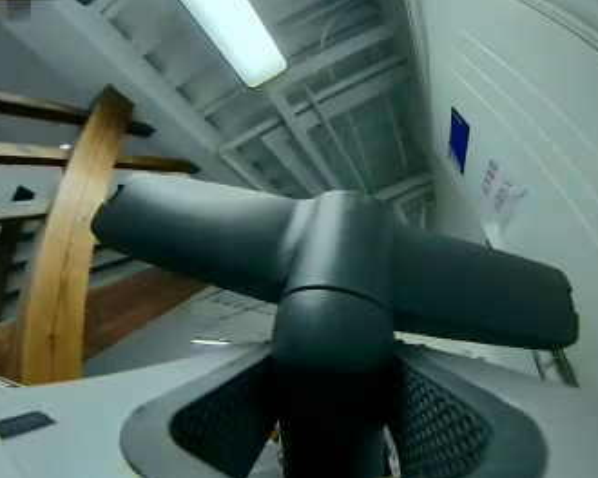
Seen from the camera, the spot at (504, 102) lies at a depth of 50.5 centimetres.
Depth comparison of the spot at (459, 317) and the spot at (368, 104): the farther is the spot at (368, 104).
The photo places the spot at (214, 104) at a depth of 143.5 centimetres.
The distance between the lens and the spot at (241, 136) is 139.0 centimetres.
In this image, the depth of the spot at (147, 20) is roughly 96.8 centimetres.
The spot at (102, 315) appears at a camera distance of 83.6 centimetres.
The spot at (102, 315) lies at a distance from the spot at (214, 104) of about 119.6 centimetres.
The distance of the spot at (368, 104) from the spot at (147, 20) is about 130.3 centimetres.
